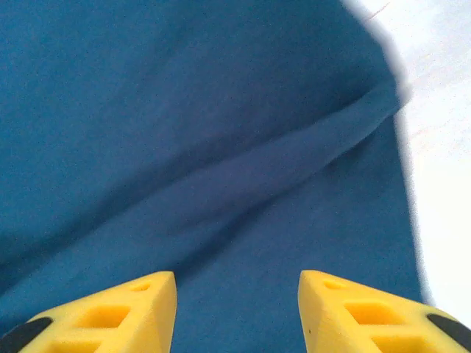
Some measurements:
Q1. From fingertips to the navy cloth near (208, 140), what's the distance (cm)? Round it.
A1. 8

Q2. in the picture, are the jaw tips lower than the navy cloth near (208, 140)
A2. yes

